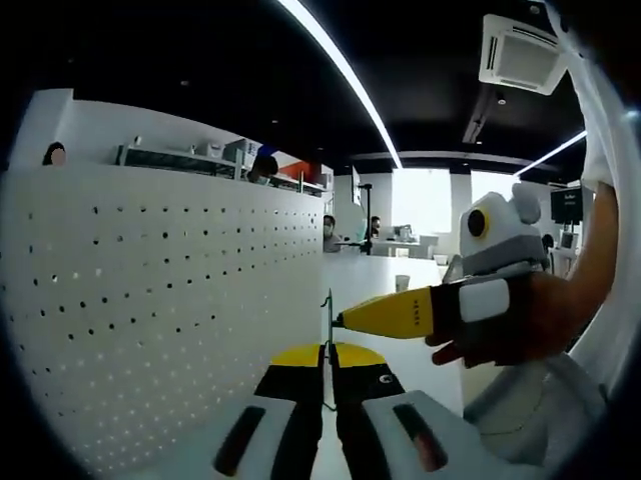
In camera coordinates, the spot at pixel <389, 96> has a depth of 2596mm.
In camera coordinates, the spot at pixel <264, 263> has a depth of 310mm.
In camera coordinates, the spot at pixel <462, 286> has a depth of 95mm.
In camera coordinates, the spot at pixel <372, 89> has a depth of 2467mm.
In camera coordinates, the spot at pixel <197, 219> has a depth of 201mm.
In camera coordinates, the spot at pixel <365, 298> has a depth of 869mm.
